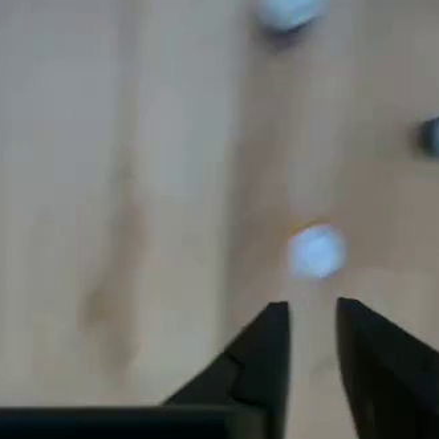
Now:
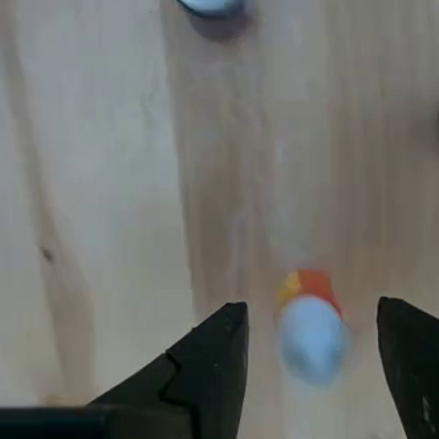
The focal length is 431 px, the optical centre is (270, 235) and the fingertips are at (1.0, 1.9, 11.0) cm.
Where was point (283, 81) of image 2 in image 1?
[316, 88]
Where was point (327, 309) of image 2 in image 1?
[327, 230]
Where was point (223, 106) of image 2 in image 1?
[271, 97]
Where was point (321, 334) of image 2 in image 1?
[321, 244]
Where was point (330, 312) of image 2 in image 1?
[329, 231]
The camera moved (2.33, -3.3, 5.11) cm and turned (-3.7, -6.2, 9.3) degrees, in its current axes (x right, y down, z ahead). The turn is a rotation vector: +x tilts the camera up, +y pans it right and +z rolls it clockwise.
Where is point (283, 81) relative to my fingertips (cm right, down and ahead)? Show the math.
Match in image 1: (316, 88)
Lens distortion: small
Corrected for the turn = (316, 88) rotated by (3.7, 6.2, -9.3) degrees = (338, 44)
Parallax in x = 338 − 283 = 55 px
Pixels from centre = 338 − 270 = 68 px
Depth = (focal length × move right − pixels from centre × move ahead) / parallax = (431 × 2.33 − 68 × 5.11) / 55 = (1004.23 − 347.48) / 55 = 656.75 / 55 = 11.9 cm
Right of the camera = (x − centre x) × depth / focal length = (283 − 270) × 11.9 / 431 = 0.4 cm
Down from the camera = (y − centre y) × depth / focal length = (81 − 235) × 11.9 / 431 = -4.3 cm
Offset = (right, down, depth) − fingertips = (0.4, -4.3, 11.9) − (1.0, 1.9, 11.0) = (-0.6, -6.2, 0.9) cm
Is that point where the fingertips would close? no
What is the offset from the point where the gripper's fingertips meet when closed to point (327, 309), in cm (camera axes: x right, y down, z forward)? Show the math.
Match in image 1: (327, 230)
Lens distortion: small
Corrected for the turn = (327, 230) rotated by (3.7, 6.2, -9.3) degrees = (372, 189)
Parallax in y = 189 − 309 = -120 px
Pixels from centre = 189 − 235 = -46 px
Depth = (focal length × move down − pixels from centre × move ahead) / parallax = (431 × (-3.3) − (-46) × 5.11) / (-120) = (-1422.3 − (-235.06)) / (-120) = -1187.24 / (-120) = 9.9 cm
Right of the camera = (x − centre x) × depth / focal length = (327 − 270) × 9.9 / 431 = 1.3 cm
Down from the camera = (y − centre y) × depth / focal length = (309 − 235) × 9.9 / 431 = 1.7 cm
Offset = (right, down, depth) − fingertips = (1.3, 1.7, 9.9) − (1.0, 1.9, 11.0) = (0.3, -0.2, -1.1) cm
Is that point where the fingertips would close? yes
